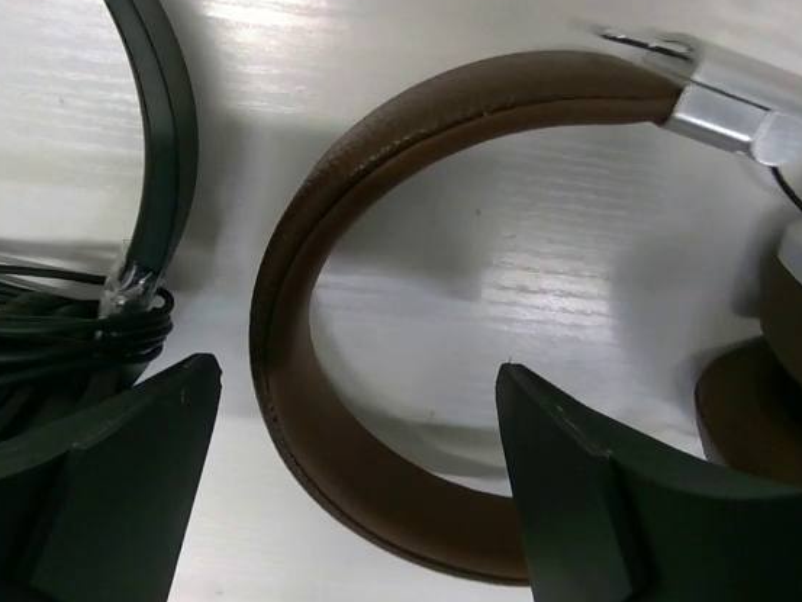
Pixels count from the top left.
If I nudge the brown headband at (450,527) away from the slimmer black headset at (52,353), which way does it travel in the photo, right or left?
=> Right
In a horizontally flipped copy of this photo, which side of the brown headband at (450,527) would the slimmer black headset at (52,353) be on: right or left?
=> Right
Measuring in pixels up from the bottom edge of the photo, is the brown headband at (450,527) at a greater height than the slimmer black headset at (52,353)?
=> No
